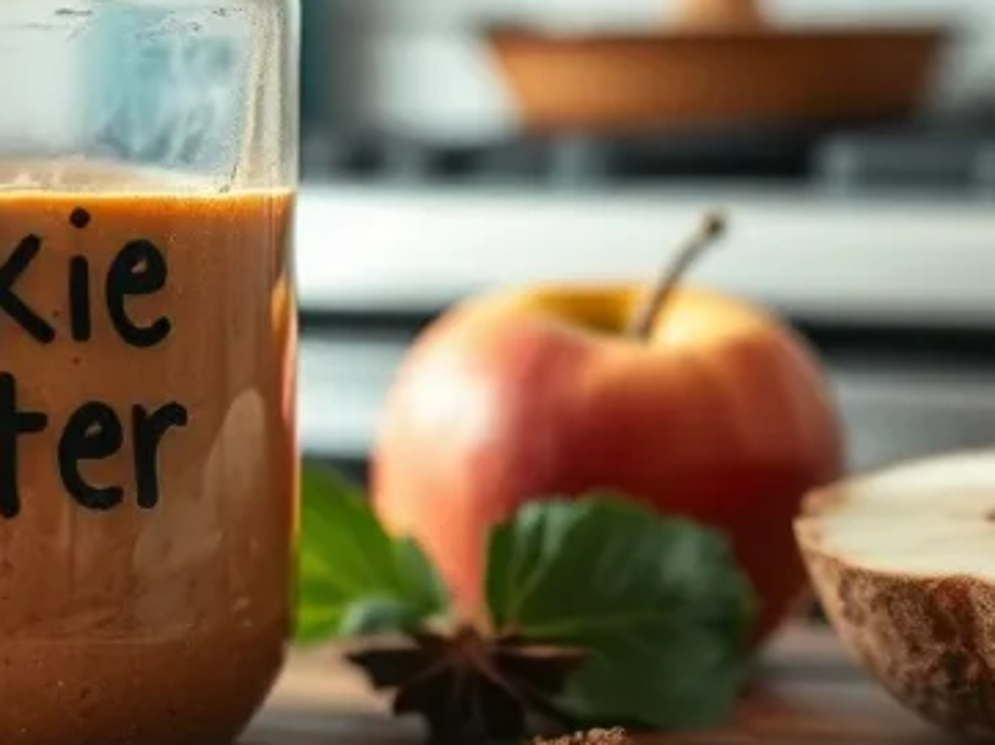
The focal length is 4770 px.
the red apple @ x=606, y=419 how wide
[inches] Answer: about 3.0 in
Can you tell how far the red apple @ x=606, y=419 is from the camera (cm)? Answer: about 78.2 cm
